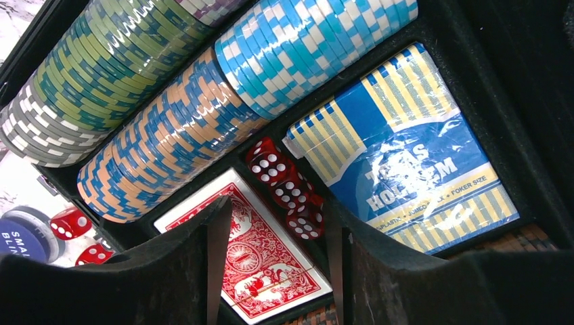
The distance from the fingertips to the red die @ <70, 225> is 15.0 cm.
